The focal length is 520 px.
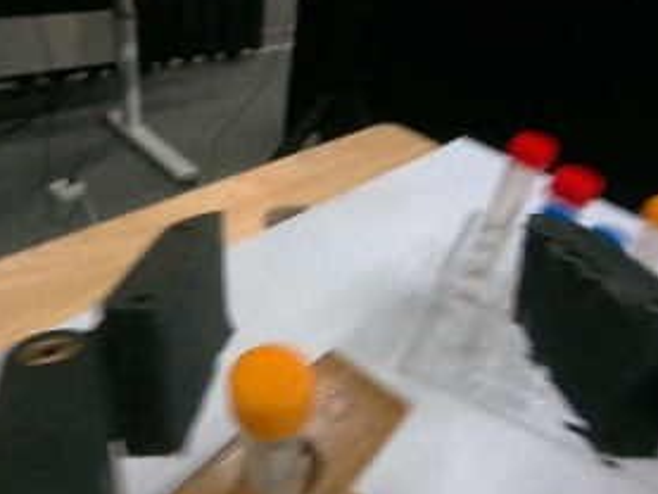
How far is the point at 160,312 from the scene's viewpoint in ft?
0.235

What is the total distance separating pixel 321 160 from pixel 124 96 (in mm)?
1326

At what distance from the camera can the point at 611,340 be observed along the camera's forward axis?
2.81 inches

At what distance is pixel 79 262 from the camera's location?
35.2 cm

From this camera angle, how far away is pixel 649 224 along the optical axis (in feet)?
0.825

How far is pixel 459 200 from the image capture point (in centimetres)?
46.3

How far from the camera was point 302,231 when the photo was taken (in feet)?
1.272

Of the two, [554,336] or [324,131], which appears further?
[324,131]

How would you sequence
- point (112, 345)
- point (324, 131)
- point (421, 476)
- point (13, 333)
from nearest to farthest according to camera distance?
point (112, 345)
point (421, 476)
point (13, 333)
point (324, 131)

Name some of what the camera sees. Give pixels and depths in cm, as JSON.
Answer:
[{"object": "red-capped tubes", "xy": [533, 153], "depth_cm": 25.9}, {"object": "orange-capped tube", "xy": [274, 421], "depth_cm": 12.2}]

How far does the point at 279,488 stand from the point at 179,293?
0.289 ft

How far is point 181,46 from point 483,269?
224.7 cm

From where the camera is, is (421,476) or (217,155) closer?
(421,476)

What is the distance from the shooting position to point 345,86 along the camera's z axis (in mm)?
1467

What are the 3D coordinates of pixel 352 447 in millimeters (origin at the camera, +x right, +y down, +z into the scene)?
(7, 61, 157)

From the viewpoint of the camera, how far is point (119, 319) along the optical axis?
0.236 ft

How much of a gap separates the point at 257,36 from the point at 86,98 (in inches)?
36.89

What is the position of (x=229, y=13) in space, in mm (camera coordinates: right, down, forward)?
(-449, -1053, 2275)
